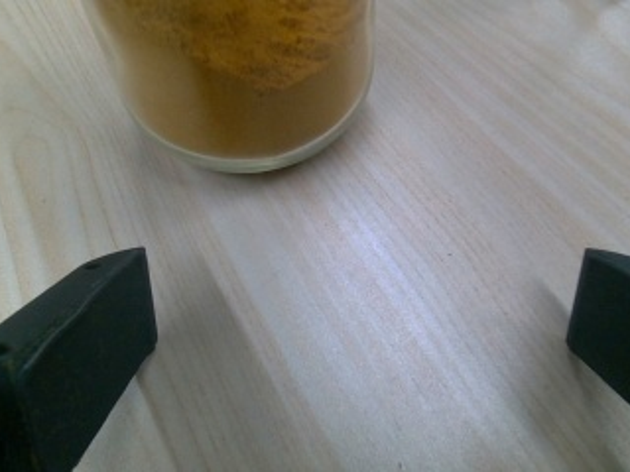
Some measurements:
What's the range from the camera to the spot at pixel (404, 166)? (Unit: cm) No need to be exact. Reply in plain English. That's 16 centimeters.
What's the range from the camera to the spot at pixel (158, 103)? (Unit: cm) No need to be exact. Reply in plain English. That's 13 centimeters.
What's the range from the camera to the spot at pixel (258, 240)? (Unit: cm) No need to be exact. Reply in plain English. That's 14 centimeters.
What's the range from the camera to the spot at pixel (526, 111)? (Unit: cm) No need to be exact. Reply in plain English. That's 17 centimeters.
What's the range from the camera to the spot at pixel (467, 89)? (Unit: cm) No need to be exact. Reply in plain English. That's 17 centimeters.
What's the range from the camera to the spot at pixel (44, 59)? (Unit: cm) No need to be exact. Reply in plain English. That's 19 centimeters.
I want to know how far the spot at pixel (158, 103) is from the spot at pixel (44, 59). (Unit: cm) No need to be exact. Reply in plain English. roughly 10 centimeters
